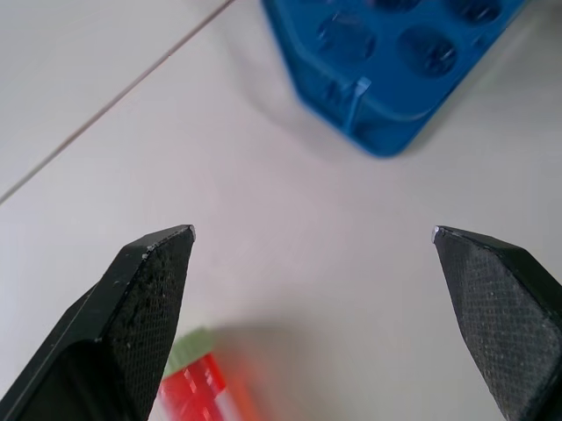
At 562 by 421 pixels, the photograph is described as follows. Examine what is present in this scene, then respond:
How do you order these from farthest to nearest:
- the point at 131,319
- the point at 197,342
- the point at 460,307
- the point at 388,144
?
the point at 388,144 → the point at 197,342 → the point at 460,307 → the point at 131,319

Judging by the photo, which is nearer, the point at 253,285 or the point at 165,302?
the point at 165,302

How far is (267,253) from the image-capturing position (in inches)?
7.03

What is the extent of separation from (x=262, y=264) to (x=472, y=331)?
0.360 ft

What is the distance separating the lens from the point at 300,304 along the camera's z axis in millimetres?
172

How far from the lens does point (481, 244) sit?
0.255 ft

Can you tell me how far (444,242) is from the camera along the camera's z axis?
95 mm

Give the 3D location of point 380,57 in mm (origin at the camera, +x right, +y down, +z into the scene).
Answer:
(44, -69, 153)

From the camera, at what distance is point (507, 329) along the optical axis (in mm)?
68

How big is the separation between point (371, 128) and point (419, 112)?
4.0 cm

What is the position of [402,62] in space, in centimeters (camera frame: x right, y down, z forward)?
(5.4, -6.6, 15.2)

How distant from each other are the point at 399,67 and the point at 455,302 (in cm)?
10.7

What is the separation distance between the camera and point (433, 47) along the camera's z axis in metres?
0.157

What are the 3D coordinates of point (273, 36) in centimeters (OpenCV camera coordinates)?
(-0.4, -10.5, 20.6)

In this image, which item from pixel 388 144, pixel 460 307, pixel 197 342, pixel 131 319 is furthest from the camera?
pixel 388 144

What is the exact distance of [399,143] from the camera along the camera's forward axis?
7.30 inches

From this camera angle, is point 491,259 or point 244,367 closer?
point 491,259

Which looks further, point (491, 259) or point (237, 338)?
point (237, 338)

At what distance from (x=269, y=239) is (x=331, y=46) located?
0.097m

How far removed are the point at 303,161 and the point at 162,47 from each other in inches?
4.45

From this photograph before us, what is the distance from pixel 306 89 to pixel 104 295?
167 millimetres

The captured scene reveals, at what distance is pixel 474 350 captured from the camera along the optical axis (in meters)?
0.082

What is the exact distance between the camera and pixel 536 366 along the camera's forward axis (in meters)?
0.060
